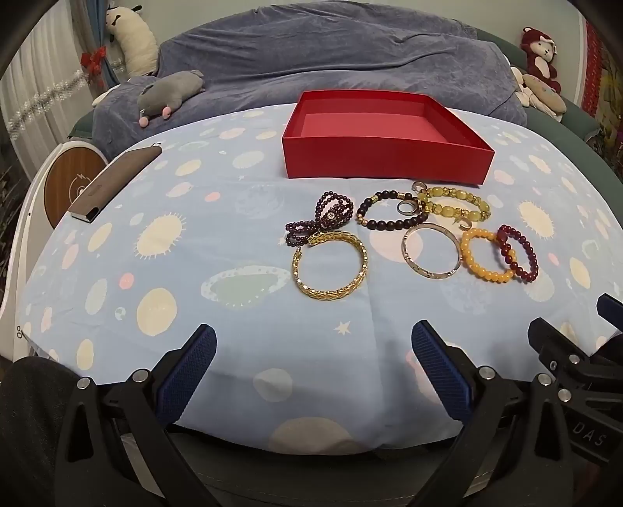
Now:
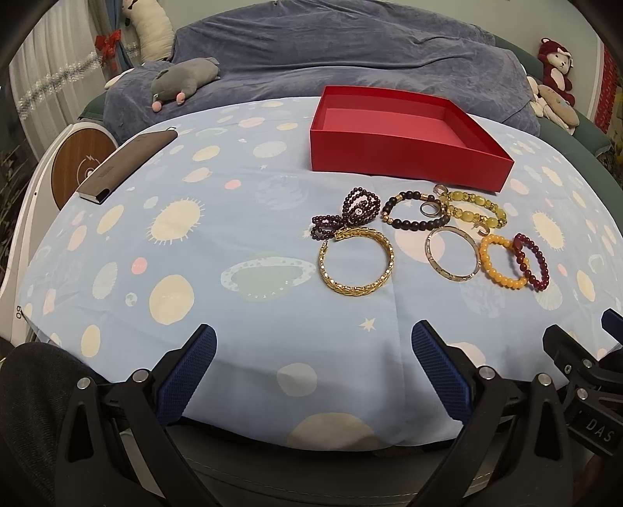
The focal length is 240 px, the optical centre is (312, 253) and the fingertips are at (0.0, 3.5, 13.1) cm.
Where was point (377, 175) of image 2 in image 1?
[353, 177]
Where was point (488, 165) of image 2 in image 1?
[469, 158]
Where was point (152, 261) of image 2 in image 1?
[139, 276]
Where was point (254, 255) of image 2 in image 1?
[233, 265]
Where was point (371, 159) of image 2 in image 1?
[347, 162]
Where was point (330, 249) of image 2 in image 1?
[304, 255]
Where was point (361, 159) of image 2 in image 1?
[338, 163]
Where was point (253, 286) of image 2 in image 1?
[231, 295]
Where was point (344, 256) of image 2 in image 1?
[318, 261]
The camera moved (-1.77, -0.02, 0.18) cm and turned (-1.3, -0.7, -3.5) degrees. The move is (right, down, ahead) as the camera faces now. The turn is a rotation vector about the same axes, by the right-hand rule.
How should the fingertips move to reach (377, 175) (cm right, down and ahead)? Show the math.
In image 1: (353, 177)
Lens distortion: too large to triangulate
Depth ≈ 25.0 cm
Right of the camera ≈ 7.2 cm
Down from the camera ≈ -8.7 cm
From the fingertips = (right, down, depth) - fingertips = (7.2, -8.7, 25.0) - (0.0, 3.5, 13.1) = (7.2, -12.2, 11.9) cm
Is that point where the fingertips would close? no
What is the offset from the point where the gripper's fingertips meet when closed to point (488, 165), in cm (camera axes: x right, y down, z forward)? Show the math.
In image 1: (469, 158)
Lens distortion: too large to triangulate
Depth ≈ 20.5 cm
Right of the camera ≈ 20.1 cm
Down from the camera ≈ -10.0 cm
From the fingertips = (right, down, depth) - fingertips = (20.1, -10.0, 20.5) - (0.0, 3.5, 13.1) = (20.1, -13.5, 7.4) cm
Is that point where the fingertips would close? no
